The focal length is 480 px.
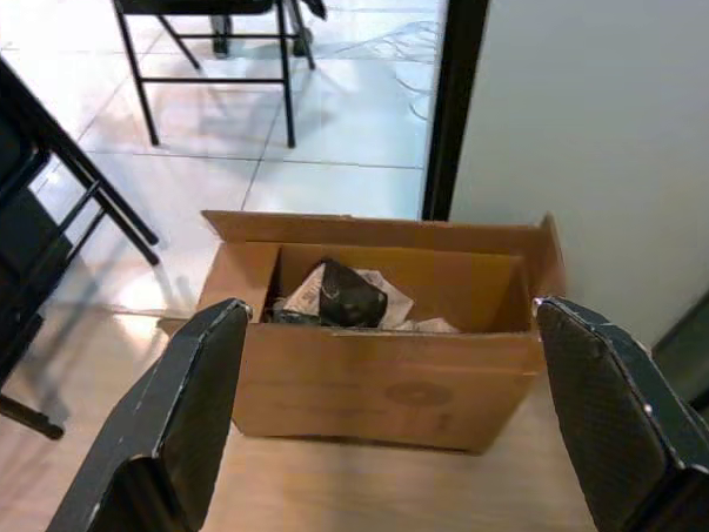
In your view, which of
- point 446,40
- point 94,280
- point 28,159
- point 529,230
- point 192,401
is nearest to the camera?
point 192,401

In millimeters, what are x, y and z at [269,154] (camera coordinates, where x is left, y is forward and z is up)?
(221, 1261, 293)

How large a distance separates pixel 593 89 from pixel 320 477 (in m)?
0.690

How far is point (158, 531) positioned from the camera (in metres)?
0.071

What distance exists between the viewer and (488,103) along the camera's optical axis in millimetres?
490

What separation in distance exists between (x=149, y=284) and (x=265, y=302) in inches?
20.05

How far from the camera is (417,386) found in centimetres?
57.9

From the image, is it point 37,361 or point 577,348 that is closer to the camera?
point 577,348

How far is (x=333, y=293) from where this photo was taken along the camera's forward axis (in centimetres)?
66.1

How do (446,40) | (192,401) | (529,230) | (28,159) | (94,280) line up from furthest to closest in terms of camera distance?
(94,280), (28,159), (529,230), (446,40), (192,401)

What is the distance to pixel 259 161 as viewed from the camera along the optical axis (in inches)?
49.03

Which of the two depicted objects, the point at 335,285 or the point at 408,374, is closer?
the point at 408,374

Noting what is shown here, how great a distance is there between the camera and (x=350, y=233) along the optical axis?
616 millimetres

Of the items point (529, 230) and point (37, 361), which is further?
point (37, 361)

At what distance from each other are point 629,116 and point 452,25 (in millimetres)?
202

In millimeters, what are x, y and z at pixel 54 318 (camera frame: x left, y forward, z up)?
(597, 961, -105)

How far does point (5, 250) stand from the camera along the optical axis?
83.9 cm

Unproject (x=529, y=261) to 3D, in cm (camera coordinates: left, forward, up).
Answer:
(-22.7, 61.7, 0.6)

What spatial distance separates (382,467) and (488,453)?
0.186 meters

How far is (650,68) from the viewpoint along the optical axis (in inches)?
17.02

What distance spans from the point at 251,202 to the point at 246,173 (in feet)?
0.358

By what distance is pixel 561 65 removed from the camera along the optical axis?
444 millimetres
